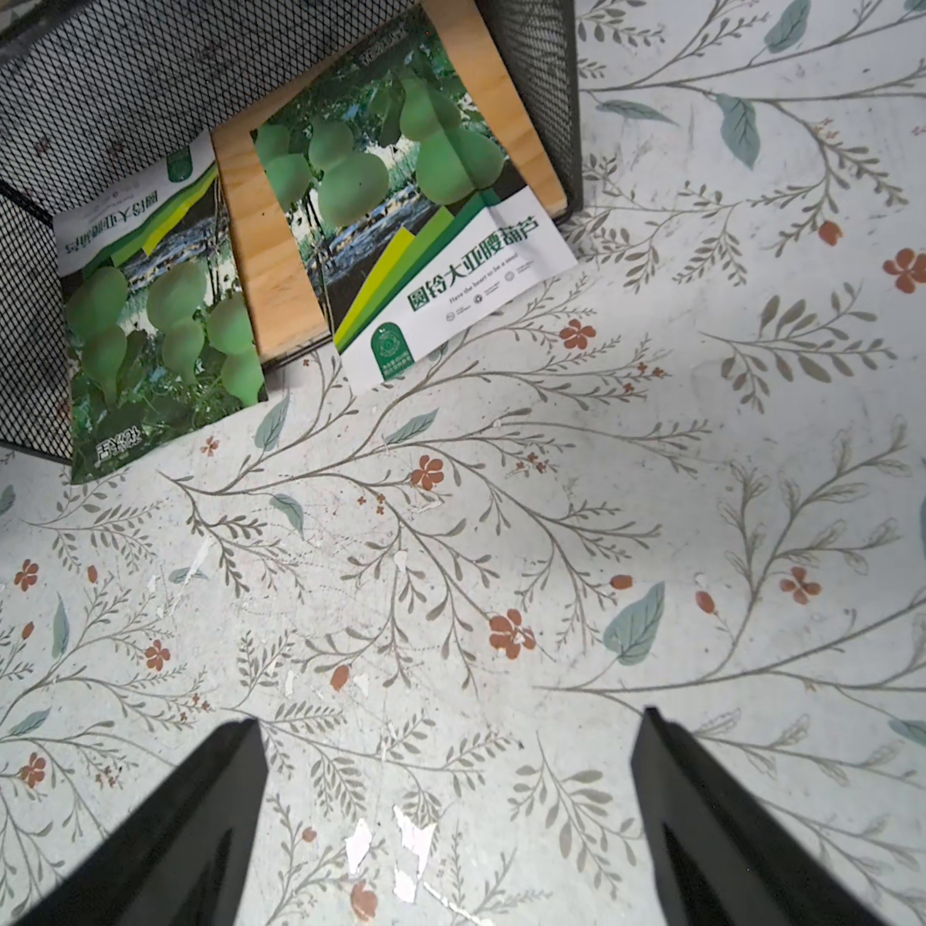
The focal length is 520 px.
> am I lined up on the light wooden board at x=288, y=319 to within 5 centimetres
Nope
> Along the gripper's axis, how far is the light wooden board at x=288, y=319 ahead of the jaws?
About 20.8 centimetres
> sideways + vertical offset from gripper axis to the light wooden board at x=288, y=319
Left 8.8 centimetres, up 2.6 centimetres
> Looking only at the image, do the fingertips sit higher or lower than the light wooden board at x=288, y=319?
Lower
